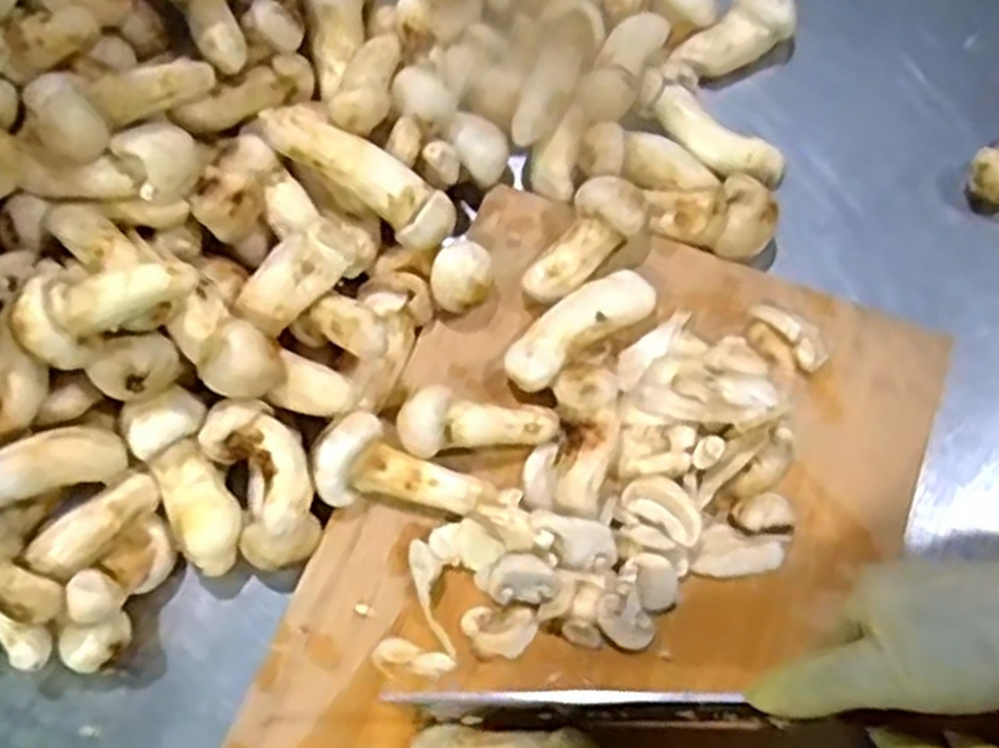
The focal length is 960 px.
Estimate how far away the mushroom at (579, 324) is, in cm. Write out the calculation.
Edges: (506, 376), (648, 282)
True size: about 9.3 cm
Apparent size = sqrt((648 - 506)^2 + (376 - 282)^2) = 170 px
Depth = focal length * true size / apparent size = 960 * 9.3 / 170 = 52.5 cm
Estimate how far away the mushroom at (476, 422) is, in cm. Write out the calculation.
Edges: (395, 430), (556, 414)
True size: about 8.4 cm
Apparent size = sqrt((556 - 395)^2 + (430 - 414)^2) = 162 px
Depth = focal length * true size / apparent size = 960 * 8.4 / 162 = 49.8 cm
